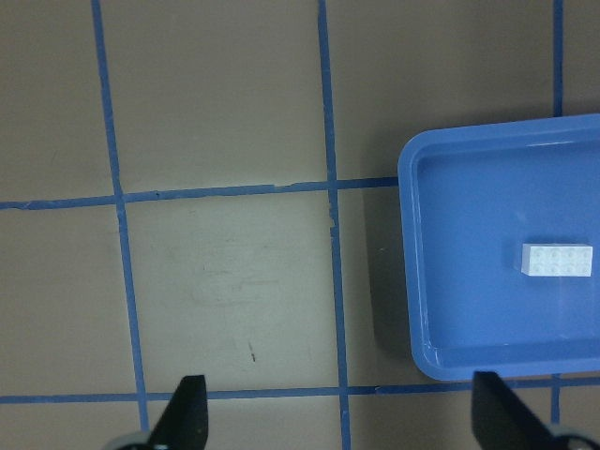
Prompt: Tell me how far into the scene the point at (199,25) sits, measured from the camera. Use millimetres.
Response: 469 millimetres

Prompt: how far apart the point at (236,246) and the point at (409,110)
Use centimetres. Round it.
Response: 24 centimetres

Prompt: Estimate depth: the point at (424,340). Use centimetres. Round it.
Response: 49 centimetres

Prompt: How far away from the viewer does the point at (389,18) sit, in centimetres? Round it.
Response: 46 centimetres

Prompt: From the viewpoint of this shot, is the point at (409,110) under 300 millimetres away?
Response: no

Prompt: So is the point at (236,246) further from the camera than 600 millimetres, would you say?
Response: no

